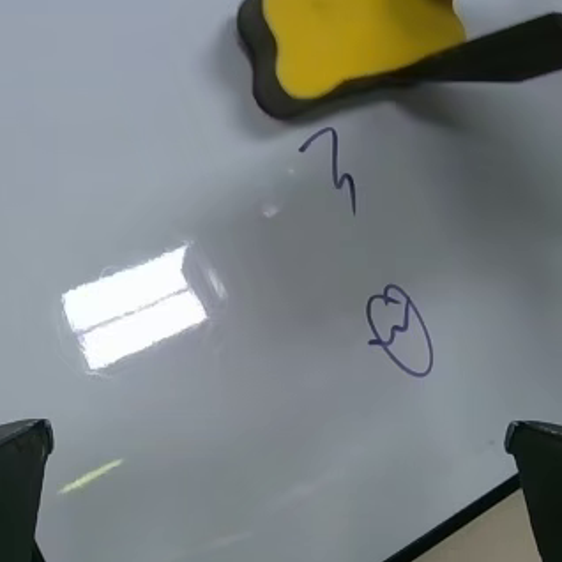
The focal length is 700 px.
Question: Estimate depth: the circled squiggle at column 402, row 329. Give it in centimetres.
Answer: The camera is 21.2 cm from the circled squiggle at column 402, row 329.

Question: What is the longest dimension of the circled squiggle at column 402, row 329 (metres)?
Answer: Roughly 0.028 m.

